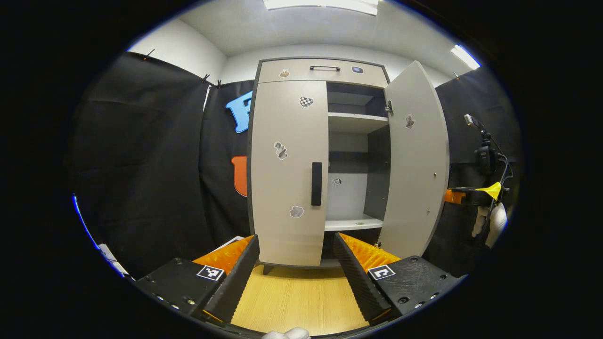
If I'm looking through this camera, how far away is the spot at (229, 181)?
36 in.
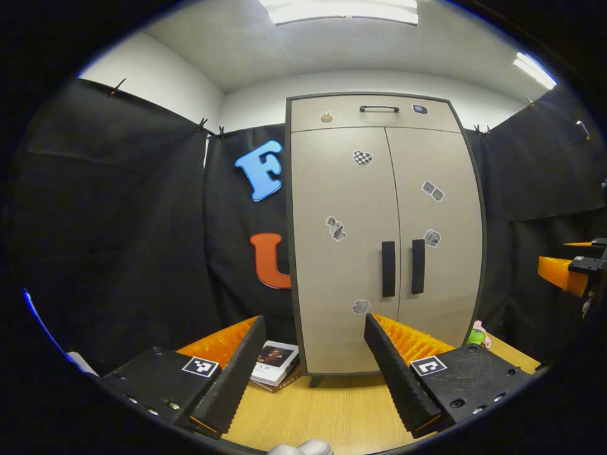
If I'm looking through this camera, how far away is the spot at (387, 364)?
3 in.
